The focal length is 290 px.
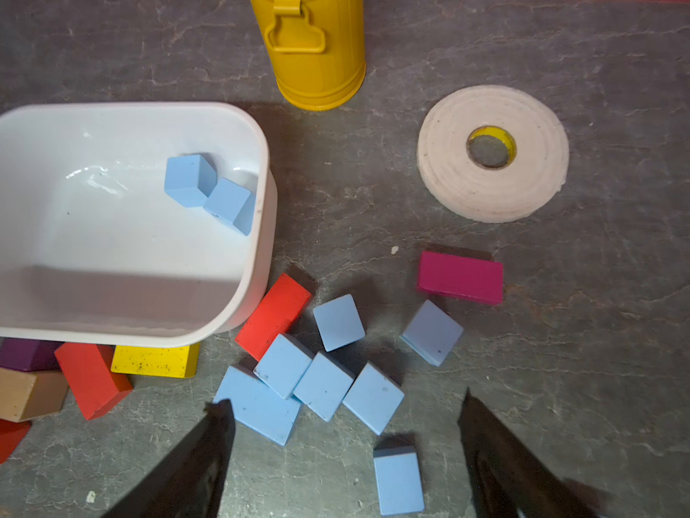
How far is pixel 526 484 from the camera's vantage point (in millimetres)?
65

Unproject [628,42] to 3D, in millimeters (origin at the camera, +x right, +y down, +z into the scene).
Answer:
(272, -193, 276)

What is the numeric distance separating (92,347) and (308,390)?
17.6 cm

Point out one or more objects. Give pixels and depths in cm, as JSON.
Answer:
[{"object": "lone blue block", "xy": [398, 480], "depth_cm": 19.1}, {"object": "longer flat blue block", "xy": [259, 411], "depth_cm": 20.7}, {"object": "red block", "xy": [273, 314], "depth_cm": 22.3}]

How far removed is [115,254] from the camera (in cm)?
25.7

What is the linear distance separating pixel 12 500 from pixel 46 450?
0.117 feet

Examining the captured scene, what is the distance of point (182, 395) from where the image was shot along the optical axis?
22.7 centimetres

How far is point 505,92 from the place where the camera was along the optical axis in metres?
0.26

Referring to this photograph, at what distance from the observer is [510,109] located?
0.26 meters

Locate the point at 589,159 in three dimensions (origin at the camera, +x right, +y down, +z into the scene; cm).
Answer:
(21.1, -8.0, 25.0)

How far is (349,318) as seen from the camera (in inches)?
8.04

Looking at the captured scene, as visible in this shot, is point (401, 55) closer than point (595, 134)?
No

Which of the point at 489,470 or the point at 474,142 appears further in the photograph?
the point at 474,142

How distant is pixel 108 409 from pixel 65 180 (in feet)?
0.67

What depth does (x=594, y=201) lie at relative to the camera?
0.24 meters

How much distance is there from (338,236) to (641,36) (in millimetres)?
343

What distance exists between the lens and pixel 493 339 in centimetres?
22.1
